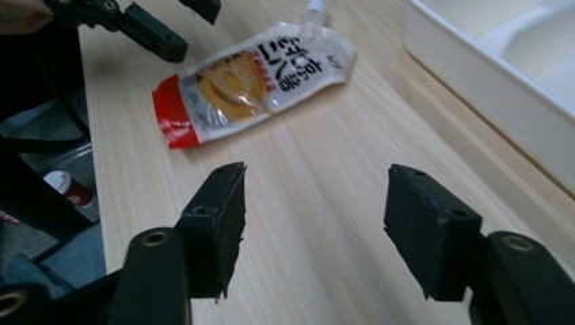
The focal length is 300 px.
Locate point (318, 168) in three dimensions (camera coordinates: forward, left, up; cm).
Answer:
(20.0, -2.1, -0.4)

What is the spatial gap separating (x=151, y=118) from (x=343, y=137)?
0.165 metres

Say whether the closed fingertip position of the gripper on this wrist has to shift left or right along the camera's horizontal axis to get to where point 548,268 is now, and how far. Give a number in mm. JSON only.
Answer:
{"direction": "right", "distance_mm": 43}

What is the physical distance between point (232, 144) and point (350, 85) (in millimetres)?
102

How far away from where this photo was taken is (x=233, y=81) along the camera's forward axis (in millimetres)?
229

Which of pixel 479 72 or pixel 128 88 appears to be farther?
pixel 128 88

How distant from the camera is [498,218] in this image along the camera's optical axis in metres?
0.163

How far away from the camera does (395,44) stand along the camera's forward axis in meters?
0.241

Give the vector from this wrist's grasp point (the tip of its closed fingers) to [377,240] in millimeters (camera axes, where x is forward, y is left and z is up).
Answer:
(58, -44, -39)

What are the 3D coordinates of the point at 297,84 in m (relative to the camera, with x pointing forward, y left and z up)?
(0.228, -0.008, 0.060)

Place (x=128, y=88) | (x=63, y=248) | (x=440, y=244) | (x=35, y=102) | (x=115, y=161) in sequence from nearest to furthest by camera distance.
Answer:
(x=440, y=244) → (x=115, y=161) → (x=128, y=88) → (x=63, y=248) → (x=35, y=102)

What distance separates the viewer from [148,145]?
24.0cm

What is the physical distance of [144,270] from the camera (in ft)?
0.187

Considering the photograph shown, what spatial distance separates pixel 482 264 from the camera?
2.68 inches

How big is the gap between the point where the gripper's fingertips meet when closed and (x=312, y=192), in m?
0.081

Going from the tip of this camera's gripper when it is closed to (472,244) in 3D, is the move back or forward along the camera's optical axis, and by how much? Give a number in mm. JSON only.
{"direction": "back", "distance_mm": 43}

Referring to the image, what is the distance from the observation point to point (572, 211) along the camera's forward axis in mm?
157

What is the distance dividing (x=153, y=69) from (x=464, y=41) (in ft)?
0.855

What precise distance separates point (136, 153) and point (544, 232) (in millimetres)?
275

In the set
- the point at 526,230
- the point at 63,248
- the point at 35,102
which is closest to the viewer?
the point at 526,230

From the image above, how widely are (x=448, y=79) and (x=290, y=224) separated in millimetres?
143

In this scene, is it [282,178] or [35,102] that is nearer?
[282,178]

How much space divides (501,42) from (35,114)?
1595 millimetres

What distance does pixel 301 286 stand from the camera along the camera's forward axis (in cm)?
16.6

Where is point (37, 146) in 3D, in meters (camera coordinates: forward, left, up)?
(1.075, 0.918, 0.057)

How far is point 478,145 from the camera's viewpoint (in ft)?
0.609

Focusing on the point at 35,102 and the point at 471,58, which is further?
the point at 35,102
